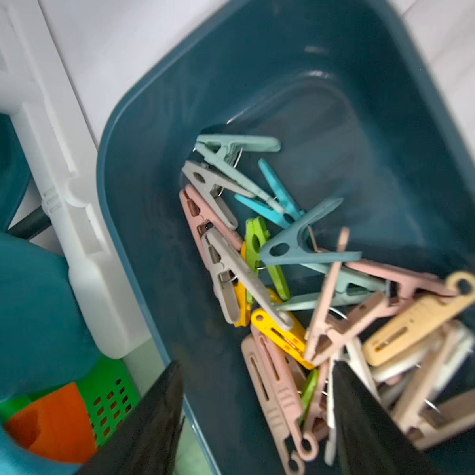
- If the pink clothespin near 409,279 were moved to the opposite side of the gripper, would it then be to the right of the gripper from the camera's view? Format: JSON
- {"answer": "no"}
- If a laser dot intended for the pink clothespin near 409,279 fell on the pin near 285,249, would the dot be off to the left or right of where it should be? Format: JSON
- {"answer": "left"}
